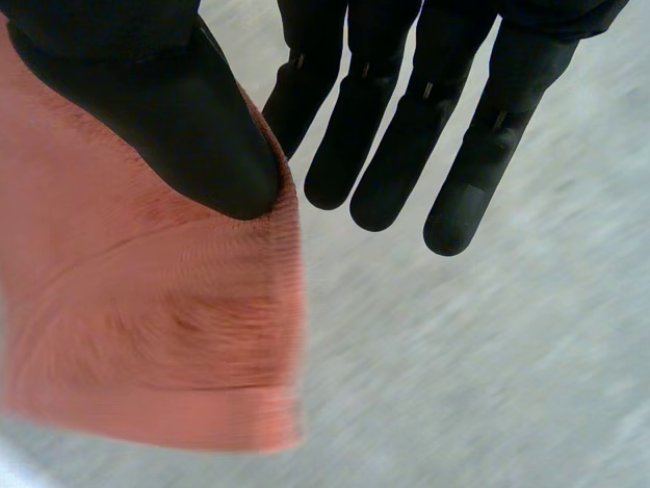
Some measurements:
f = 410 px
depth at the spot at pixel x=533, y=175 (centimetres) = 63
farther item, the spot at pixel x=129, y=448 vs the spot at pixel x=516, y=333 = spot at pixel x=516, y=333
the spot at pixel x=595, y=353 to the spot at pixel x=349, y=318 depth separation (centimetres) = 12
